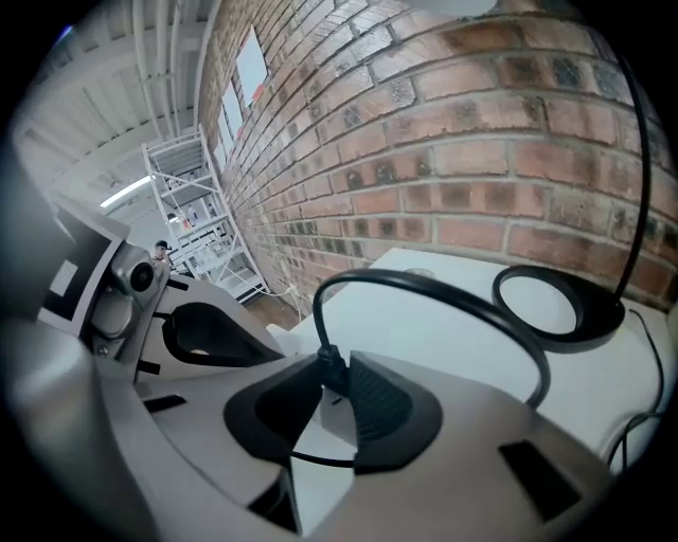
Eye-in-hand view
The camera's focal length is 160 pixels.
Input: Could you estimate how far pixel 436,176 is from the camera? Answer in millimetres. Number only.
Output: 211
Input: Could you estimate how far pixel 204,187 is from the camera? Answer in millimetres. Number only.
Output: 1133
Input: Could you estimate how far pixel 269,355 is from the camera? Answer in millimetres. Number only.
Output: 108
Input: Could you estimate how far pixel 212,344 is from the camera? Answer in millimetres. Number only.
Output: 102
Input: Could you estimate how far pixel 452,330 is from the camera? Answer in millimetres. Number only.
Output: 141
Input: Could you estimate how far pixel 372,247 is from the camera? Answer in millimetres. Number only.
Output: 390
